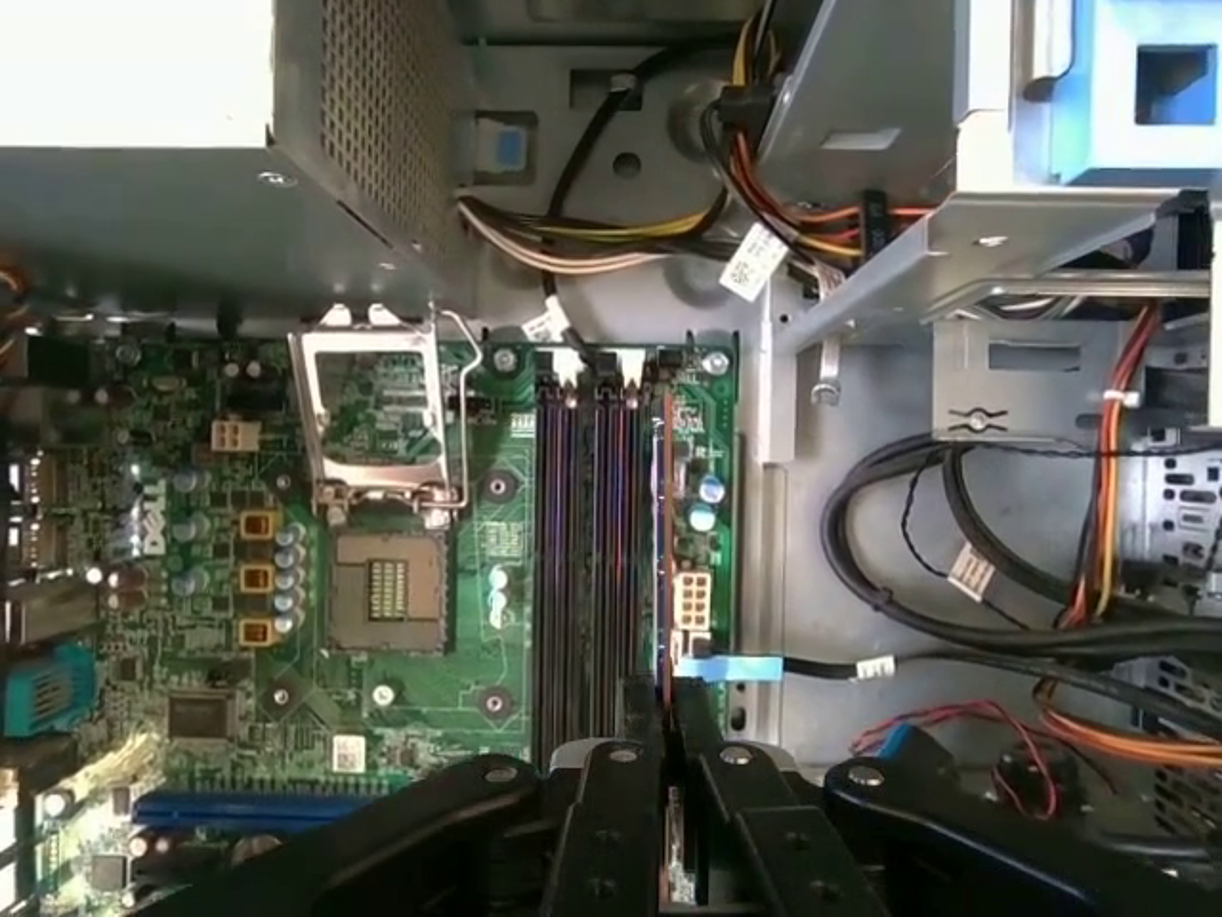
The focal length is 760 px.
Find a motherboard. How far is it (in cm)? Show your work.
Pixel: (273, 648)
Edge pixels: (23, 620), (732, 620)
Size in pixels = 732 - 23 = 709 px
Actual size: about 22.8 cm
Depth = focal length * actual size / size in pixels = 760 * 22.8 / 709 = 24.4 cm
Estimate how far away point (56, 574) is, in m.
0.260
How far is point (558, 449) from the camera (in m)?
0.254
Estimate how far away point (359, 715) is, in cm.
26.2
